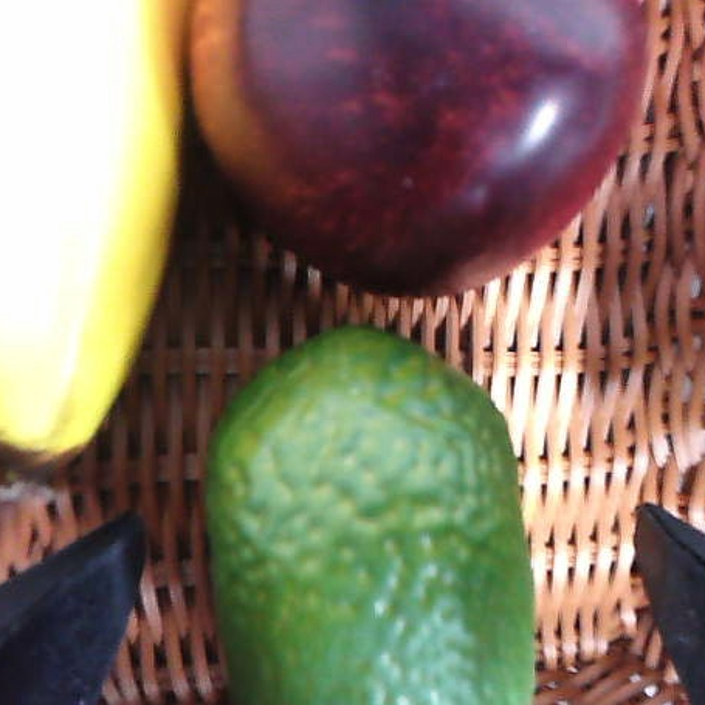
> Would you say the dark red fruit seen at (412, 126) is less than 5 centimeters from the gripper's fingertips? Write 1 for yes and 0 for no.
0
> What depth would a depth sensor at the camera report for the yellow banana seen at (33, 203)? Tell me briefly.
It's about 9.8 centimeters away.
> Are you pointing at the wicker basket seen at (691, 296) closely enough that the miss is under 3.9 centimeters? Write 1 for yes and 0 for no.
0
> distance from fingertips to the avocado seen at (367, 453)? Tell me briefly.
Close to 3.2 centimeters.
> The yellow banana seen at (33, 203), left of the hand or right of it? Tell me briefly.
Left!
